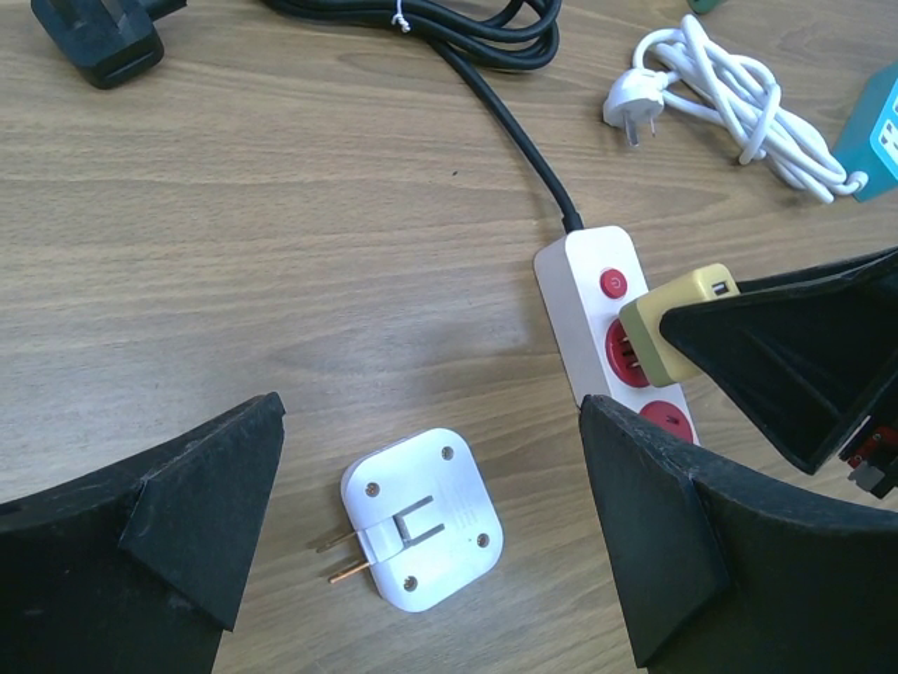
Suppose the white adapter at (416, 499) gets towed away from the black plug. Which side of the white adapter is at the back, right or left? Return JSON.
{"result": "left"}
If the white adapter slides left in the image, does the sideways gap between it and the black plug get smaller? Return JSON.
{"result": "yes"}
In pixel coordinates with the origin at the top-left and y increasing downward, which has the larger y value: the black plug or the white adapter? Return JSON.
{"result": "the white adapter"}
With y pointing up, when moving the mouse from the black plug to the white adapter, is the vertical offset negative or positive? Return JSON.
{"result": "negative"}
